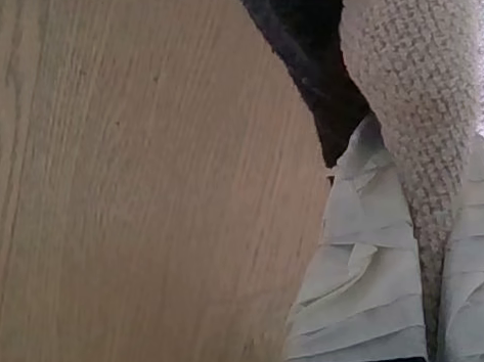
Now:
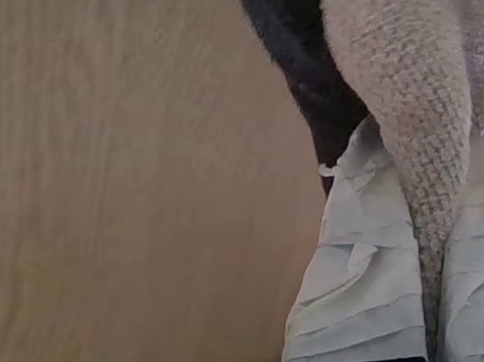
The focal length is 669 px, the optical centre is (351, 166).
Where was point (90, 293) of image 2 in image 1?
out of view
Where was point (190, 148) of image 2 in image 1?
[102, 207]
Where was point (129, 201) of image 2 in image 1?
[37, 264]
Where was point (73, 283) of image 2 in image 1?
out of view
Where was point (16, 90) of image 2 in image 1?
out of view
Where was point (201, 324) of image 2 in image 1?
out of view
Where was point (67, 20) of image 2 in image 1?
out of view
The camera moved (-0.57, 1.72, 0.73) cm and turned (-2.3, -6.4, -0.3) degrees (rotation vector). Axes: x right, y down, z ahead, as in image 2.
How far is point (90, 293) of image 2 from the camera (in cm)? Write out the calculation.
Same point in image 1: out of view, so can't triangulate
Estimated depth ≈ 37.3 cm
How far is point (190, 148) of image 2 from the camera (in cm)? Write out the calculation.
Same point in image 1: (102, 207)
Lens distortion: small
With the camera's turn undone = (102, 207) rotated by (2.3, 6.4, 0.3) degrees = (184, 178)
Shift in y = 178 - 148 = 30 px
Pixels from centre = 178 - 166 = 12 px
Depth = (focal length · move down - pixels from centre · move ahead) / shift = (669 · 1.72 - 12 · 0.73) / 30 = (1150.68 - 8.76) / 30 = 1141.92 / 30 = 38.1 cm
